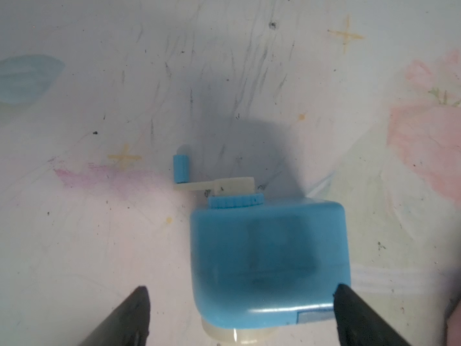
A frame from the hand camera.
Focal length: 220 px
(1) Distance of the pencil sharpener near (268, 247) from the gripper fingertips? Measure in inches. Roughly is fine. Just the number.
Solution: 1
